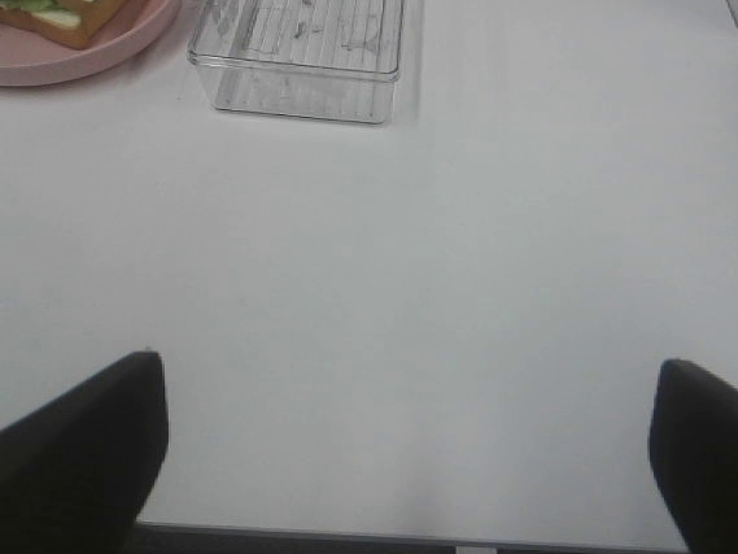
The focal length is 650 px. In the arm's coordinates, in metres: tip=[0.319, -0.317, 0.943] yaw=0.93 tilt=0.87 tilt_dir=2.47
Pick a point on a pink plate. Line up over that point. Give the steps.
Pink plate: at (33, 61)
Going straight down, the gripper lands at: (386, 517)
Error right in the picture ~ -0.244 m
Error up in the picture ~ 0.285 m
Picture right, in the arm's axes = (cos(yaw), sin(yaw)) = (cos(0.93), sin(0.93)) = (0.598, 0.802)
Picture up, in the arm's axes = (-sin(yaw), cos(yaw)) = (-0.802, 0.598)
Move = error right * picture right + error up * picture up = -0.244 * (0.598, 0.802) + 0.285 * (-0.802, 0.598) = (-0.374, -0.025) m
New position = tip + move = (0.319, -0.317) + (-0.374, -0.025) = (-0.055, -0.342) m
Distance to move = sqrt((-0.374)**2 + (-0.025)**2) = 0.375 m
Lined up to begin with (within 0.02 m)? 0.375 >= 0.02, so no
